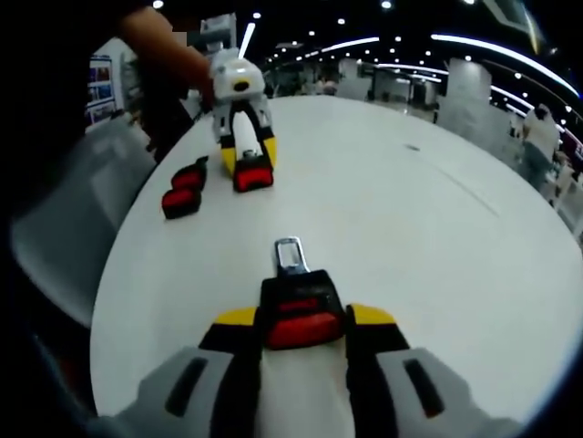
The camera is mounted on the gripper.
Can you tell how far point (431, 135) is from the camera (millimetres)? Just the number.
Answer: 513
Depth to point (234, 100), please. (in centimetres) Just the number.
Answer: 24.5
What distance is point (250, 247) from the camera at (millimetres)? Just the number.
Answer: 172
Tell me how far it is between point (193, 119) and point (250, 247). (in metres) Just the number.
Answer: 1.209
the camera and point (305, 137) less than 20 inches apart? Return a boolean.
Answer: true
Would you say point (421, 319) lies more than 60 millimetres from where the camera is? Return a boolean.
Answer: true
